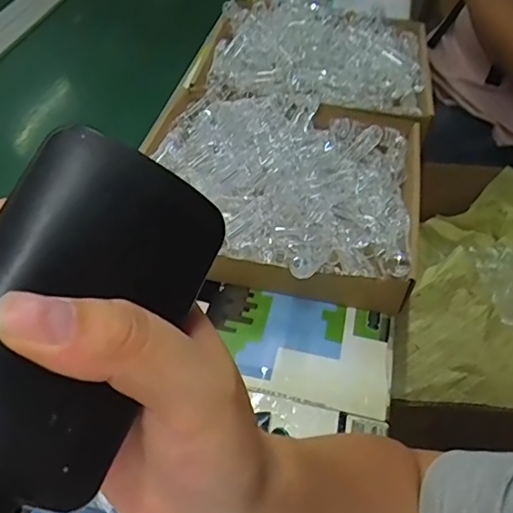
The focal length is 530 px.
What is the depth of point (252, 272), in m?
0.550
